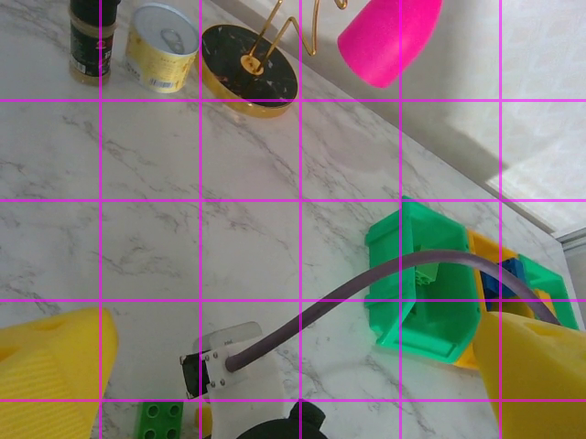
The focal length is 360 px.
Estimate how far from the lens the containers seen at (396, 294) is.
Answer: 403 mm.
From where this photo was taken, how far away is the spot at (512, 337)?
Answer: 81 mm.
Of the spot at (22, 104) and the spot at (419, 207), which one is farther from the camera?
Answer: The spot at (419, 207).
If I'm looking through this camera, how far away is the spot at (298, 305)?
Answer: 400 mm.
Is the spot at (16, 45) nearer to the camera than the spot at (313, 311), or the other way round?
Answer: The spot at (313, 311).
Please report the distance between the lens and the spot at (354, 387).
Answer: 392 mm.
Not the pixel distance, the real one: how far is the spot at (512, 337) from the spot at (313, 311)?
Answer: 106 mm.
